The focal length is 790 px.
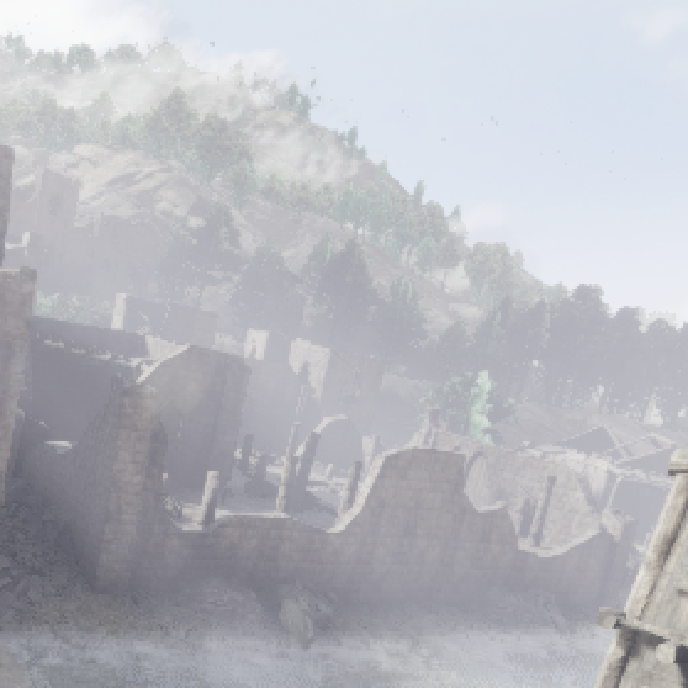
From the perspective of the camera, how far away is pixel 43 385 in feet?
141

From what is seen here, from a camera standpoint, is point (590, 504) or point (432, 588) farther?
point (590, 504)

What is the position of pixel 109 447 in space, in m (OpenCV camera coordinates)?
(-7.74, 3.44, 25.16)

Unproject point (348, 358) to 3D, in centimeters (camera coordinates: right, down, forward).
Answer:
(13, 172, 6808)

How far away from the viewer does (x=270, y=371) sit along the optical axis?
64.2 m

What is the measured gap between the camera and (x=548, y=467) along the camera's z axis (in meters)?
47.9

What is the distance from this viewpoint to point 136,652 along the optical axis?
22.4m

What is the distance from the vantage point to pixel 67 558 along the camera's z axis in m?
26.3

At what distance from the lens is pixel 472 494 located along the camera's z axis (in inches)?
2034

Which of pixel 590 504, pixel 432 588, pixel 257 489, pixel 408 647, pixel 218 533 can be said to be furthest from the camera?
pixel 590 504

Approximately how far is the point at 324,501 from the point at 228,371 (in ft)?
29.0

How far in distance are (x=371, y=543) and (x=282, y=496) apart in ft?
13.8

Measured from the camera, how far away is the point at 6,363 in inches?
870

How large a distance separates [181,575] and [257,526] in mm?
3521

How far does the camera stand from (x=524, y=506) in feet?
156

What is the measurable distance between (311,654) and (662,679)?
55.2ft

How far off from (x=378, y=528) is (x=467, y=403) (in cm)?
4457

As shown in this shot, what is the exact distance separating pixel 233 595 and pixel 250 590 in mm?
1080

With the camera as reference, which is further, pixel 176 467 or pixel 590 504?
pixel 590 504

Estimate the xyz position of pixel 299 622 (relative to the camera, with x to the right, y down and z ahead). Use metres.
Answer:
(-1.57, 10.30, 27.90)

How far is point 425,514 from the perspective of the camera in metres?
34.6

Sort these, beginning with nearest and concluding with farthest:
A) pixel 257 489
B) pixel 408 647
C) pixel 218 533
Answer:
pixel 218 533
pixel 408 647
pixel 257 489
